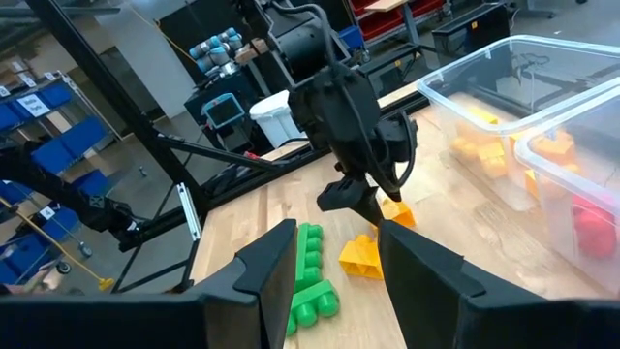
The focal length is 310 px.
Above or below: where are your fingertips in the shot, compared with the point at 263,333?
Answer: above
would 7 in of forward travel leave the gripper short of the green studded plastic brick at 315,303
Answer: yes
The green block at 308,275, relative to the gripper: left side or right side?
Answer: left
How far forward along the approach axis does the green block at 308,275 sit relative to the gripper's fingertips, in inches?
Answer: roughly 11.3 in
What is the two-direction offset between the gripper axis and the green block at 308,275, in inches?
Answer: 0.6 in left, 9.6 in down
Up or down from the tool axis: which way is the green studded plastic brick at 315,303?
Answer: down
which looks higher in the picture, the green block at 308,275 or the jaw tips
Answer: the jaw tips
